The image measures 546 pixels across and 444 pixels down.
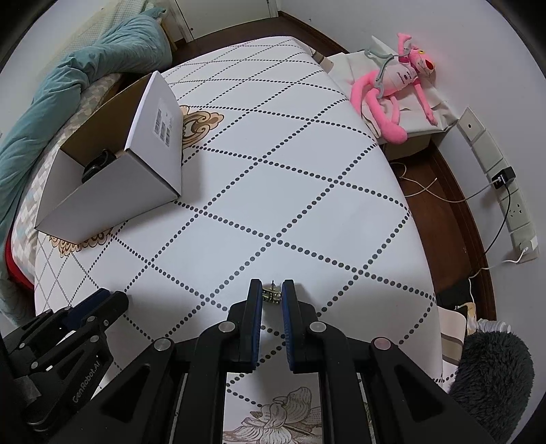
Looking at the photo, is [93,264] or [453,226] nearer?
[93,264]

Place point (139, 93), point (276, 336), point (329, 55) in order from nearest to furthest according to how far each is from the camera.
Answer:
point (276, 336) < point (139, 93) < point (329, 55)

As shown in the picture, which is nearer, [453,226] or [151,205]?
[151,205]

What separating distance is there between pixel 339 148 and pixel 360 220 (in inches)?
2.49

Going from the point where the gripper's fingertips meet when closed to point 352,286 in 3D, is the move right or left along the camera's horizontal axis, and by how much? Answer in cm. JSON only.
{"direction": "right", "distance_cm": 5.1}

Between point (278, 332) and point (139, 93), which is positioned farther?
point (139, 93)

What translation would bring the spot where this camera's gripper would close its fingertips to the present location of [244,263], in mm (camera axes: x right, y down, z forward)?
(-20, -15, 13)

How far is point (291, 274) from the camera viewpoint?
13.5 centimetres

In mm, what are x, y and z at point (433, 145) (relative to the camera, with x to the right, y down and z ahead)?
(558, -298, 521)

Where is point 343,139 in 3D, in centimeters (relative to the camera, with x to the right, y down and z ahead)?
(6.1, -7.8, 15.8)

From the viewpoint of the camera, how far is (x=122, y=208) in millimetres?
151

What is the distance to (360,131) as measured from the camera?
0.157 meters

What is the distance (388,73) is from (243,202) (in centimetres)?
63.2

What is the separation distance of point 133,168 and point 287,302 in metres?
0.128

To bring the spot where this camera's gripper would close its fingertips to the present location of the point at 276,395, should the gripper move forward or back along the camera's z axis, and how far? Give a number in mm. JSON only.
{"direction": "back", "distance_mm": 18}

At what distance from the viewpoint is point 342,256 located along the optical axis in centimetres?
13.3

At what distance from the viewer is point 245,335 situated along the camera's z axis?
2.84 inches

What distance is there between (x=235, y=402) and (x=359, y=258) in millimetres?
134

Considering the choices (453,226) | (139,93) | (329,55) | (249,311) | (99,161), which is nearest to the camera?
(249,311)

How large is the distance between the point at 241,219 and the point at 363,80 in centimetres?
63.1

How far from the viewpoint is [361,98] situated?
46.0cm

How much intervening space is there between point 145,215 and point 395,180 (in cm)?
21.7

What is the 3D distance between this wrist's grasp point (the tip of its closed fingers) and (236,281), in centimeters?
2.7

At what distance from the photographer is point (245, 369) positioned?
0.061 metres

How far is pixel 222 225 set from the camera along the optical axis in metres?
0.153

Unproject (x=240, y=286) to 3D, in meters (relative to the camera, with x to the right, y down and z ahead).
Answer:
(-0.021, 0.037, 0.138)

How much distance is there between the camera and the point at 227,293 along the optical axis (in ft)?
0.451
